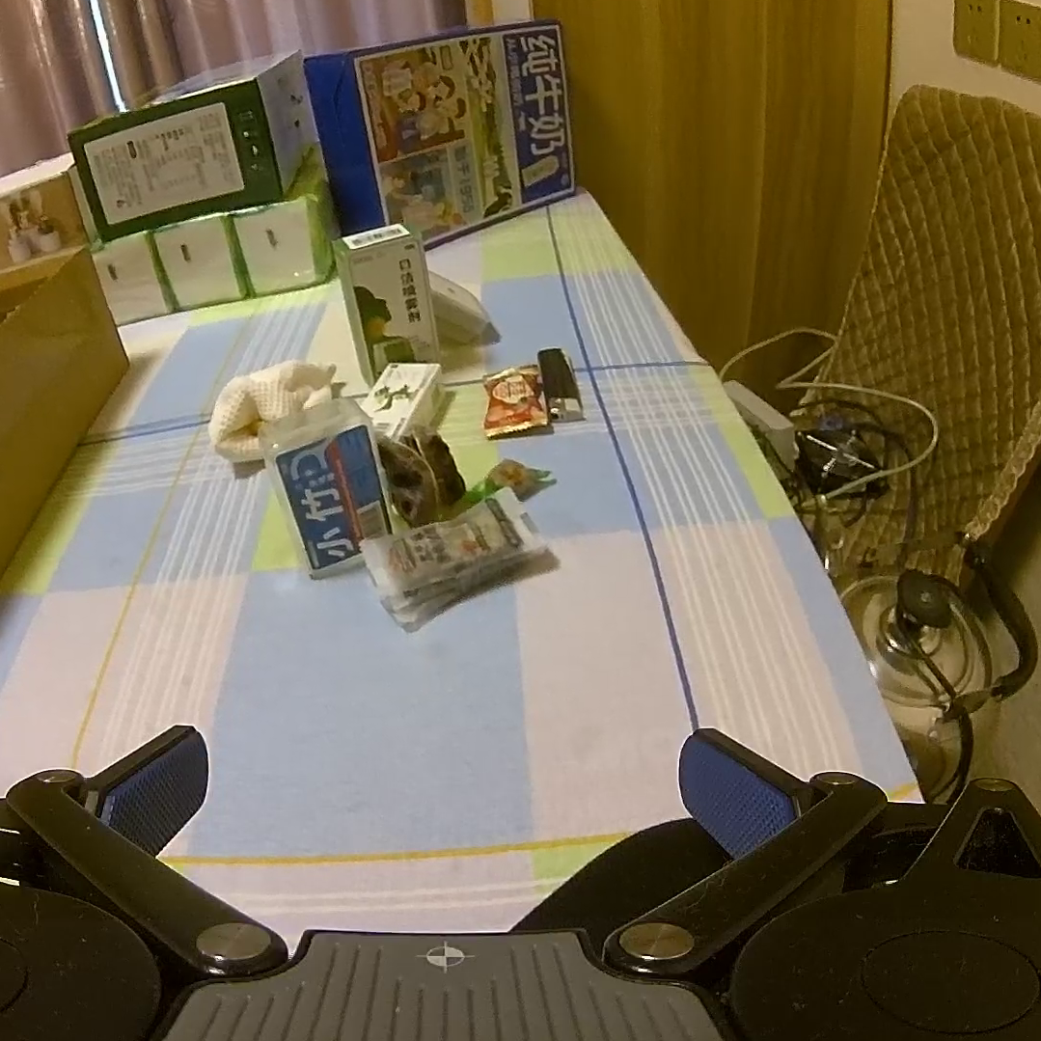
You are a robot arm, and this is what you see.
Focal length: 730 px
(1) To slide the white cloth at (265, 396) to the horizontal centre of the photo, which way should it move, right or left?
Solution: right
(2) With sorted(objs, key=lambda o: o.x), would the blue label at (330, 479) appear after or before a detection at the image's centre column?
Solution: before
